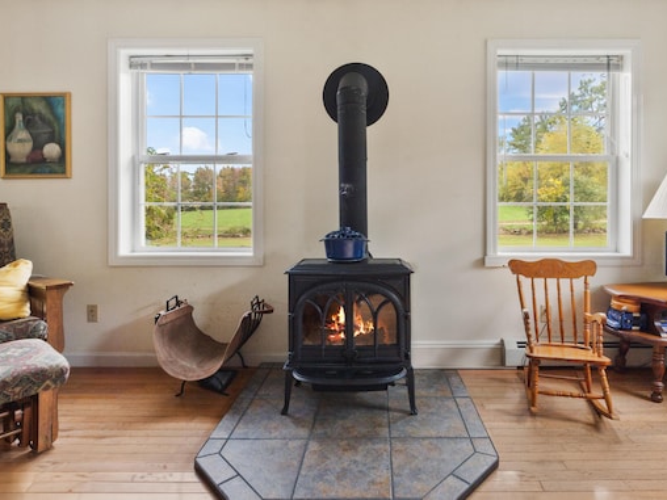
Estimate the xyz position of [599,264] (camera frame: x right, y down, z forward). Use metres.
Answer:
(1.80, 0.10, 2.69)

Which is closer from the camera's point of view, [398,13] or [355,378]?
[355,378]

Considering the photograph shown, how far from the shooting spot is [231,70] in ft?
9.32

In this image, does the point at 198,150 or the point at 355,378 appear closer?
the point at 355,378

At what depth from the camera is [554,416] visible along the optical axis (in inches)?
81.2

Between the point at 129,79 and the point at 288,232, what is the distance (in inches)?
61.6

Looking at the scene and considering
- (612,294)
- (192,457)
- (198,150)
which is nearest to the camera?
(192,457)

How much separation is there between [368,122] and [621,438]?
7.12 feet

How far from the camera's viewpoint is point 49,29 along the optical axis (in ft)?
9.28

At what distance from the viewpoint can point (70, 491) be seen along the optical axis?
1.60 metres

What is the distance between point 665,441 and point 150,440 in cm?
240

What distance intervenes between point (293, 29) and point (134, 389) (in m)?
2.52

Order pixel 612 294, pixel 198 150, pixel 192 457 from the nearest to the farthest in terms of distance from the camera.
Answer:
pixel 192 457 < pixel 612 294 < pixel 198 150

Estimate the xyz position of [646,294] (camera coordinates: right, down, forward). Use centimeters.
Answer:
(182, 26, 230)

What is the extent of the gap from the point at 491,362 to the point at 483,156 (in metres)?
1.39

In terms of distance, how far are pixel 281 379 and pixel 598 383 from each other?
1.97 meters

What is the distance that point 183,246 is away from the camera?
9.83 feet

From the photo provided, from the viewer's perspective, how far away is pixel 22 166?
2.86 metres

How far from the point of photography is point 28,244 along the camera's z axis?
9.44 feet

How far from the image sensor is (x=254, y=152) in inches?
109

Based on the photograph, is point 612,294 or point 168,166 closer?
point 612,294

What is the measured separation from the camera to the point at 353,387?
2.07 m

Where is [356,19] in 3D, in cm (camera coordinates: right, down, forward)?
(16, -154, 271)
